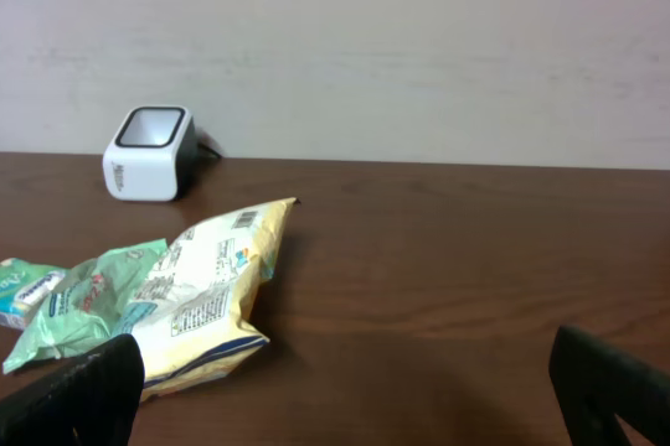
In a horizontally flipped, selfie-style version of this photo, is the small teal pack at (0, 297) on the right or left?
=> right
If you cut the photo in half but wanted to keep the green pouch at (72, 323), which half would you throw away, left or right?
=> right
